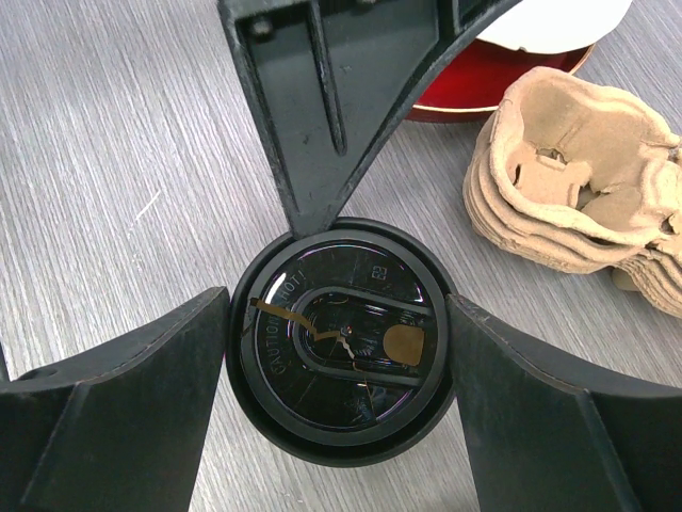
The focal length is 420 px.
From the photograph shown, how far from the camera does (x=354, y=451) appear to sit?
13.3 centimetres

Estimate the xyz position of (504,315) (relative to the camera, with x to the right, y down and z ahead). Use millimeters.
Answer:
(109, 40, 280)

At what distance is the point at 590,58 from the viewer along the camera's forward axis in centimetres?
35.3

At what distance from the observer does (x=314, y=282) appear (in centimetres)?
14.5

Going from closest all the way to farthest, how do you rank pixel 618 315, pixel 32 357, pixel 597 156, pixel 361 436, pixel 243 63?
1. pixel 243 63
2. pixel 361 436
3. pixel 32 357
4. pixel 597 156
5. pixel 618 315

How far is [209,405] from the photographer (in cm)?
13.0

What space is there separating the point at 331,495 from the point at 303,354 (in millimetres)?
144

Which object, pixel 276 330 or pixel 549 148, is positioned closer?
pixel 276 330

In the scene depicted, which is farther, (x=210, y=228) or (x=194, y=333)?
(x=210, y=228)

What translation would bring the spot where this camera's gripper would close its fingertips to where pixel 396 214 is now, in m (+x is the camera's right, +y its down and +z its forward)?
(0.041, -0.046, 0.141)

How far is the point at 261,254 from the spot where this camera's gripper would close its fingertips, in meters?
0.03

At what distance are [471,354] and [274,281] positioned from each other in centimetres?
6.8

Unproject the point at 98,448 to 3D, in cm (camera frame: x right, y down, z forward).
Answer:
(-4.2, 3.3, 7.1)

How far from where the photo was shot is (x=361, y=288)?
145mm

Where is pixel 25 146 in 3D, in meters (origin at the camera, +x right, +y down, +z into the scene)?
(-0.210, -0.072, 0.273)

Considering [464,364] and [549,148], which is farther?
[549,148]

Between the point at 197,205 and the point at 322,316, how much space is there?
0.554 feet

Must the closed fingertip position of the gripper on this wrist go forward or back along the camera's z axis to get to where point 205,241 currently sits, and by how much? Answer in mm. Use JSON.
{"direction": "forward", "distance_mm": 120}

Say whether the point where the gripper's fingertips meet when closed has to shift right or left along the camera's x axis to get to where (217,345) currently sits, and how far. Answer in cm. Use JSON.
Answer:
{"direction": "left", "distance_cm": 3.8}

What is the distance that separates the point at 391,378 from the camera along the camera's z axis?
0.14 meters

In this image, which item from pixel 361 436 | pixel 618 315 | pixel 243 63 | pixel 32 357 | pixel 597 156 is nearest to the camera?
pixel 243 63

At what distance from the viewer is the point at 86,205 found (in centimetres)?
26.7

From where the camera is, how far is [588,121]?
0.827ft

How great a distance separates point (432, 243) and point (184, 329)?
20.9 centimetres

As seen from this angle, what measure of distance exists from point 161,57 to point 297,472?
0.976ft

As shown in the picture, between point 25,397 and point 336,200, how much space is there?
0.354 feet

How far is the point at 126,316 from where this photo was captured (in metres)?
0.25
